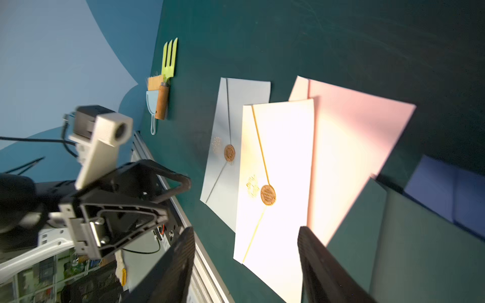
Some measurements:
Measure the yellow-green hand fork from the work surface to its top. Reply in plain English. It's 0.9 inches tall.
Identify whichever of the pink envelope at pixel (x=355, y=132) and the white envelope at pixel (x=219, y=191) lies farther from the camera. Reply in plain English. The white envelope is deeper.
